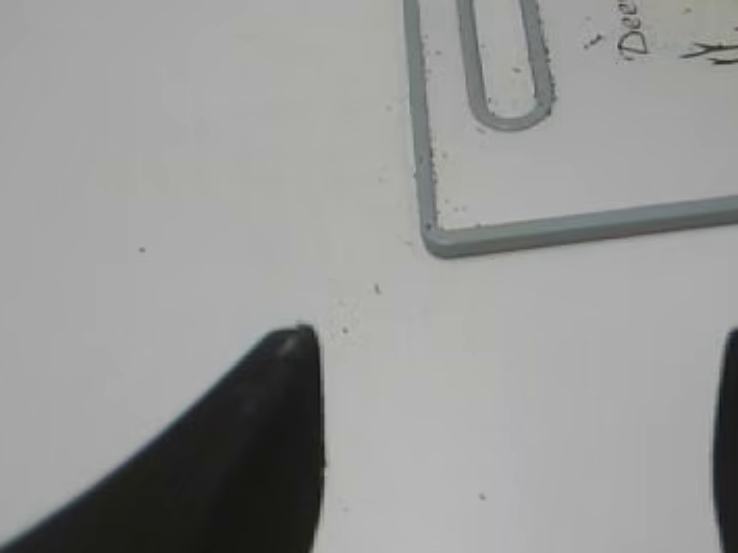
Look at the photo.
lateral correction for the board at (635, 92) - Right
the board depth from viewpoint - 47.7 centimetres
